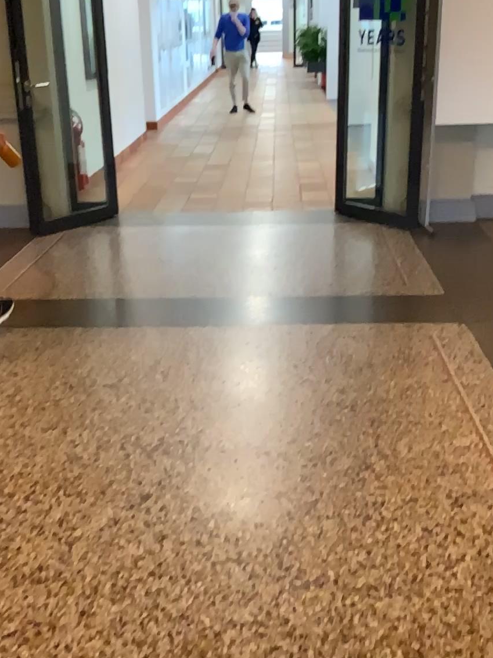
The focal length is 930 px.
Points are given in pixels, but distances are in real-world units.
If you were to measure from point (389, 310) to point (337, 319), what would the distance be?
1.00 feet

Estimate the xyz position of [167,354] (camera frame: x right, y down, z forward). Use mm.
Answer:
(-365, 116, 4277)

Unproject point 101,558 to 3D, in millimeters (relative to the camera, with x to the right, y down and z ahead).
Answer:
(-420, 666, 2670)

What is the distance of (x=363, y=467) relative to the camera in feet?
10.4

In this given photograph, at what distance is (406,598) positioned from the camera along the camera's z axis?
96.5 inches

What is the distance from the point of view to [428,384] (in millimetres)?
3863

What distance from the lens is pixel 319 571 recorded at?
8.46 feet

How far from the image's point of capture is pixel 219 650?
7.39 feet

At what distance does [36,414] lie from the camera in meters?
3.67

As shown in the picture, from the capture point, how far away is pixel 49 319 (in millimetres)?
4755

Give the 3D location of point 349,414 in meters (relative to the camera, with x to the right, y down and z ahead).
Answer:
(0.40, 0.33, 3.60)

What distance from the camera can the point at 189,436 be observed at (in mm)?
3448

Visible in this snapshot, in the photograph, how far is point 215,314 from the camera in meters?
4.77
